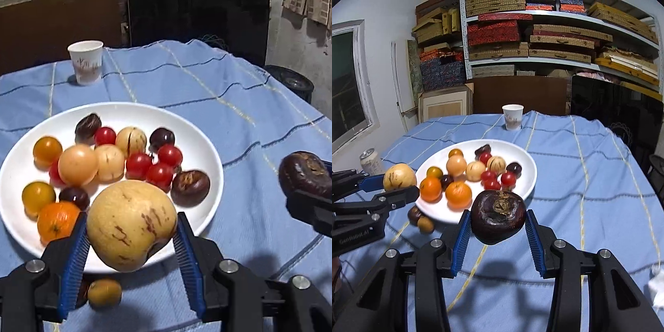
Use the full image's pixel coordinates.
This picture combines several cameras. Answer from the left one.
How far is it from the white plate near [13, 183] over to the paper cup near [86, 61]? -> 30 centimeters
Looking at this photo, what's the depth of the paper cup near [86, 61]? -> 44 centimeters
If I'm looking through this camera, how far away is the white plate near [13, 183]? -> 25 centimeters
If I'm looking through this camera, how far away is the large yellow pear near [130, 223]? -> 9 centimeters
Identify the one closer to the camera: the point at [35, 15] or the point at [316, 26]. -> the point at [35, 15]
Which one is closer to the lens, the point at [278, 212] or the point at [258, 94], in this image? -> the point at [278, 212]
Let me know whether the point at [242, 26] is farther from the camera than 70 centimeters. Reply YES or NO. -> YES
